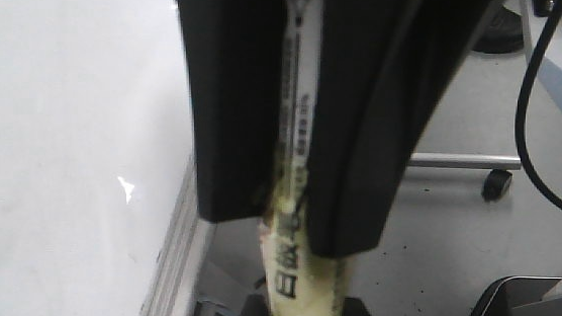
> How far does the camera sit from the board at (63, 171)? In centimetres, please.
19.6 centimetres
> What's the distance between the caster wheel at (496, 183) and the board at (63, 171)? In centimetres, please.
90.4 centimetres
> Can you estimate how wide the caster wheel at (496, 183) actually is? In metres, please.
0.047 metres
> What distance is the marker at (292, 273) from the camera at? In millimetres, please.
90 millimetres
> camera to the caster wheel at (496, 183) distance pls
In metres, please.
0.971 metres
